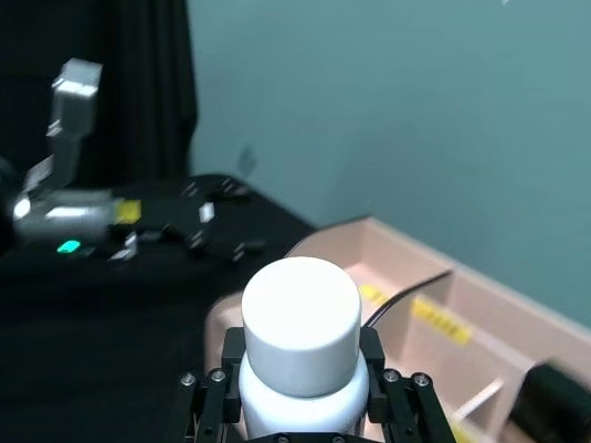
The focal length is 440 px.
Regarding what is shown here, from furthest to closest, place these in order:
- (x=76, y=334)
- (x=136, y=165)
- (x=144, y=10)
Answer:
(x=136, y=165) → (x=144, y=10) → (x=76, y=334)

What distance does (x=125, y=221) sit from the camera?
0.41 meters

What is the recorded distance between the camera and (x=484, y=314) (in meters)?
0.37

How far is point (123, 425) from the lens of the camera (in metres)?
0.37

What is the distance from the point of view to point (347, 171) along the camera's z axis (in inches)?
26.48

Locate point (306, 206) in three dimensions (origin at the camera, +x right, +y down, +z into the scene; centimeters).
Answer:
(1.9, -2.8, 77.4)

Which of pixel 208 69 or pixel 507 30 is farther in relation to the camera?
pixel 208 69

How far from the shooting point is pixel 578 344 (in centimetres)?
31.3

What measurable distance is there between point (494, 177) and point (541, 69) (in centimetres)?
12.0

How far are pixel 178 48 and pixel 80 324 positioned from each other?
70.3cm

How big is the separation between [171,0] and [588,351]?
3.177 ft

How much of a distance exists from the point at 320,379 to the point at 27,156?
940 millimetres

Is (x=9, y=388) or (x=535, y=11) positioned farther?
(x=535, y=11)

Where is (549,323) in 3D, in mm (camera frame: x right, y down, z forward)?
(186, 75, 326)

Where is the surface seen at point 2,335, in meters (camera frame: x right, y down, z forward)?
(-0.308, 0.120, 0.448)

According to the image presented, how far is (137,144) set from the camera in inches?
39.69

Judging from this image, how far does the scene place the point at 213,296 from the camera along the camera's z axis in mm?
542

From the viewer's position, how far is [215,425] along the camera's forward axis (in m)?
0.12

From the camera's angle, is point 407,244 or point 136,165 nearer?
point 407,244

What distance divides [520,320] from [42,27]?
923mm

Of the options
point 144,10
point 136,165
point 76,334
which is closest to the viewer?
point 76,334

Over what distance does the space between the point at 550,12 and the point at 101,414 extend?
54.8 centimetres

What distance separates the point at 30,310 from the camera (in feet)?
1.60
